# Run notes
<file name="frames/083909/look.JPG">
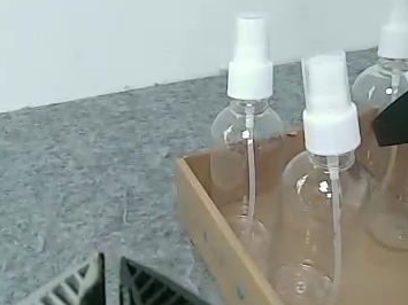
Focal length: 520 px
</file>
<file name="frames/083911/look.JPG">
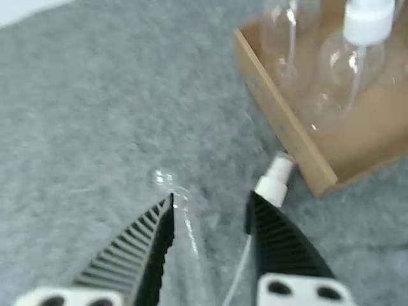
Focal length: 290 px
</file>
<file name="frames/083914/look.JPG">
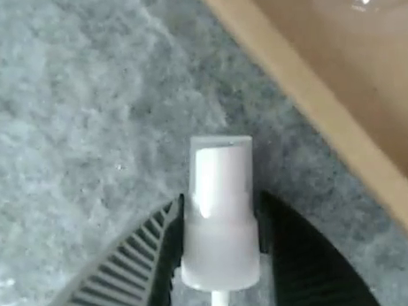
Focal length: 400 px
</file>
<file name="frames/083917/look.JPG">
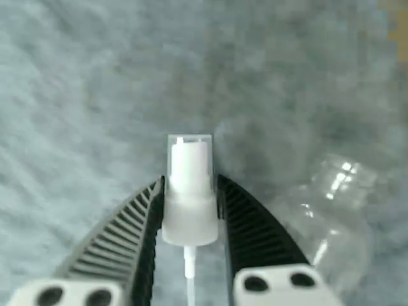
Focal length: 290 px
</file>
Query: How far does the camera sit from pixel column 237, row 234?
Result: 9.6 centimetres.
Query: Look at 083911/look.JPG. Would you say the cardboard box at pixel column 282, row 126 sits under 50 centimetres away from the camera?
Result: Yes.
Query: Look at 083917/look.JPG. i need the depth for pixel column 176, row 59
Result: 11.4 centimetres.
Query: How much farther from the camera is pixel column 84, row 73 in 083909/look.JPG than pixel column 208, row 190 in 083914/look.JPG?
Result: 34.6 centimetres.
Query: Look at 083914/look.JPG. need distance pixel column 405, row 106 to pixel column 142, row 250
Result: 8.7 centimetres.
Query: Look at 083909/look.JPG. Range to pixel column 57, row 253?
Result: 29.9 centimetres.
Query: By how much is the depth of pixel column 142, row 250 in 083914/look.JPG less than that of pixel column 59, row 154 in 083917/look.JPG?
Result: 2.1 centimetres.
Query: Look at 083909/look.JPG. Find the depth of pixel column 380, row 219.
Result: 32.3 centimetres.
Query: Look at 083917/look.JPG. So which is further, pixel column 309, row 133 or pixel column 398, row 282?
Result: Pixel column 398, row 282.
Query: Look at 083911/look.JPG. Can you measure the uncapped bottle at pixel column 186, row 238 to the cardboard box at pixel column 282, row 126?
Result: 12.2 centimetres.
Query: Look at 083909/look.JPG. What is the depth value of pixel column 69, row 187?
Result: 34.2 centimetres.
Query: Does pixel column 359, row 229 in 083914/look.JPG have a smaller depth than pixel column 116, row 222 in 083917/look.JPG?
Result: No.
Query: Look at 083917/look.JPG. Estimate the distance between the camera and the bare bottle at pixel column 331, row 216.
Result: 13.5 centimetres.
